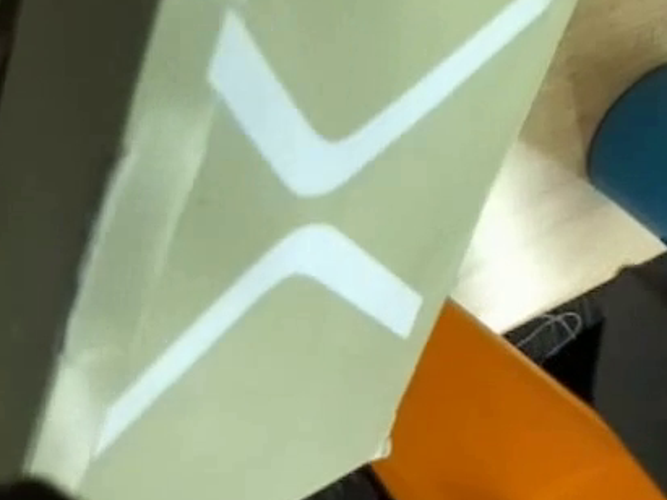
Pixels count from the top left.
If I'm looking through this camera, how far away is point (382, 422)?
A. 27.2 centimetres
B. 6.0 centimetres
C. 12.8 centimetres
A
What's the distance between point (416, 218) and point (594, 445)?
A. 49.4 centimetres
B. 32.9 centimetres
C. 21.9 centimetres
C
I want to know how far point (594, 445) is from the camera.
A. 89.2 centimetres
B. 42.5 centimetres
B
